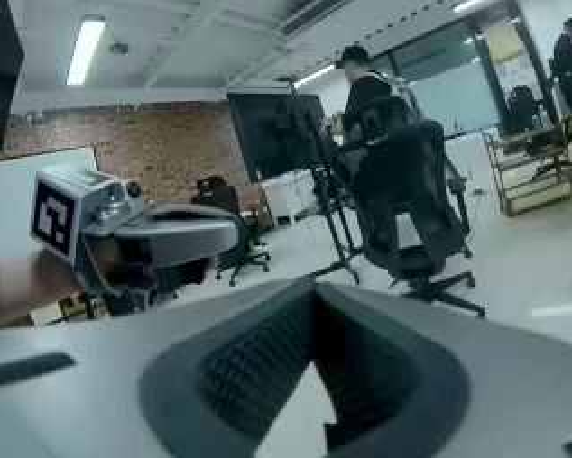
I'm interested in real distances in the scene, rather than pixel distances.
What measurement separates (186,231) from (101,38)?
3295 mm

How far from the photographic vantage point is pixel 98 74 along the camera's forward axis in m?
2.802

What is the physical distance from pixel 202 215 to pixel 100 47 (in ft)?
11.208

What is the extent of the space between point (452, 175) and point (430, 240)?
443 mm

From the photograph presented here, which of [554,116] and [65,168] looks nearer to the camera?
[65,168]

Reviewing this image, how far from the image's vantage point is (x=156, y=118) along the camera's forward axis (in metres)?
3.529

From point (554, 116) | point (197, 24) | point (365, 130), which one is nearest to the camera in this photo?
point (365, 130)

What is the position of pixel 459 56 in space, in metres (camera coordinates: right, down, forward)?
(2.969, -2.746, 3.404)

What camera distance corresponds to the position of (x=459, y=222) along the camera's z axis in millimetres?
1126

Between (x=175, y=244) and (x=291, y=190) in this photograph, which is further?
(x=291, y=190)

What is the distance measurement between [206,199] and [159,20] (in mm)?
1967

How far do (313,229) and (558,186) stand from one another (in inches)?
117.01

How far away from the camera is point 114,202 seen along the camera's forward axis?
241 mm

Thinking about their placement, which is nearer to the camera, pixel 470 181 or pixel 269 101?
pixel 269 101

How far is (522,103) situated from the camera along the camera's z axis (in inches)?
77.46

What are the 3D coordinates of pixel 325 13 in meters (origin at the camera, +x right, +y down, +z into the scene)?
(0.398, -2.280, 2.277)

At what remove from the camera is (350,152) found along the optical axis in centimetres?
112.3

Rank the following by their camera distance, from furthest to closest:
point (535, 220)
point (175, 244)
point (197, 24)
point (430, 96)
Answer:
point (430, 96)
point (197, 24)
point (535, 220)
point (175, 244)

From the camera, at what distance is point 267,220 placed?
4832mm

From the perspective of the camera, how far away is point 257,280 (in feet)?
9.544

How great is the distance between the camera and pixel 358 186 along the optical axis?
1.235m

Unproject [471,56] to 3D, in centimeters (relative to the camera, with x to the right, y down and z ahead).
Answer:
(313.9, -268.3, 327.6)

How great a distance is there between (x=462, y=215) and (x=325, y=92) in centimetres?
401.7
